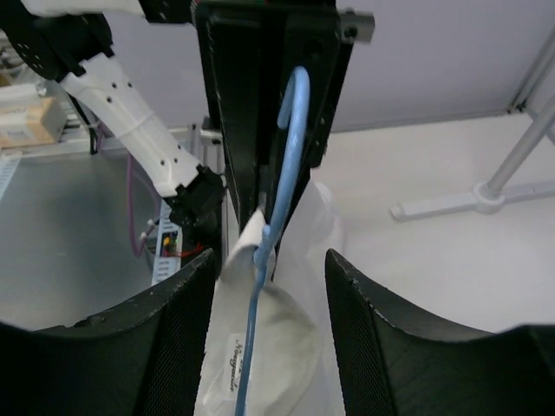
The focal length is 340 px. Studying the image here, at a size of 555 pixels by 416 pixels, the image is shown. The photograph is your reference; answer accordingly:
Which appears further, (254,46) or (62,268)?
(62,268)

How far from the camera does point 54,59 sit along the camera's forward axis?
37.4cm

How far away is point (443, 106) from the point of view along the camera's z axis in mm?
829

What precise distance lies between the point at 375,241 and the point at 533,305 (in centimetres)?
25.6

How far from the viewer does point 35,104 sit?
0.753 meters

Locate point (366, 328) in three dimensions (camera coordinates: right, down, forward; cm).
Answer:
(2.3, 3.0, 8.7)

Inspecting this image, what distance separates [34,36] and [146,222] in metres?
0.355

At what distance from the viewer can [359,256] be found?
58.2 cm

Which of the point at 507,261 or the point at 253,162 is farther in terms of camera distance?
the point at 507,261

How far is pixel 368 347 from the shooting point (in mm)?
85

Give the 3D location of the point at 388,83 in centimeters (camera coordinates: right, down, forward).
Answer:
(25.2, -28.7, 76.3)

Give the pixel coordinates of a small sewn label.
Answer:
[234,364]

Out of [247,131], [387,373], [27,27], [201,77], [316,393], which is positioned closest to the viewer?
[387,373]

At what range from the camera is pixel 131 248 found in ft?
2.012

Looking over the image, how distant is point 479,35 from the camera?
692mm

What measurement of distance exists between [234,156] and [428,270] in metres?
0.500

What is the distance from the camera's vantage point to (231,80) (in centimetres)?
14.5

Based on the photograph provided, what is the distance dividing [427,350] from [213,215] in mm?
546
